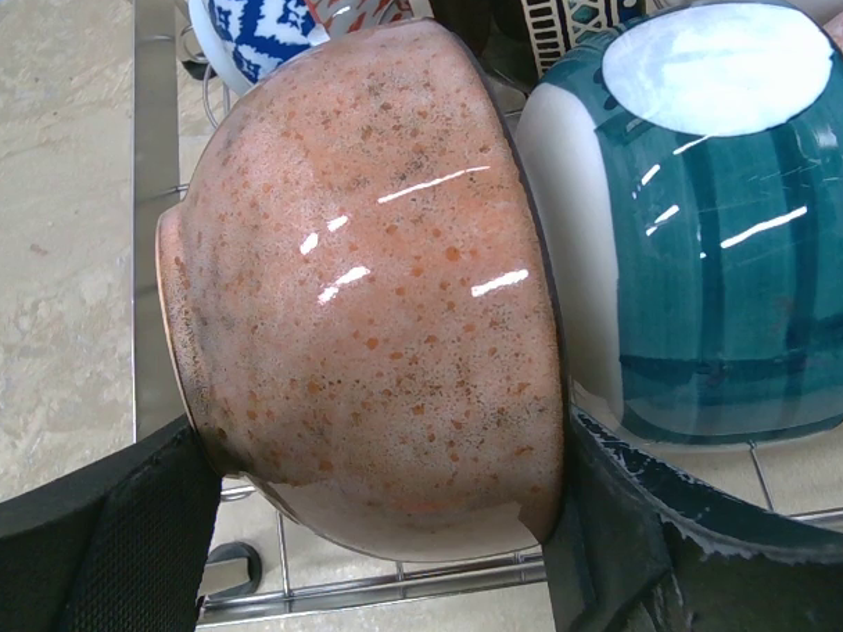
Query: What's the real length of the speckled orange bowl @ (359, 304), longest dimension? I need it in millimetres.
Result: 99
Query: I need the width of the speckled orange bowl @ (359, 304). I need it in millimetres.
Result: 68
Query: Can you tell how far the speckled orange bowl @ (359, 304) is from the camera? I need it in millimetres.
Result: 93
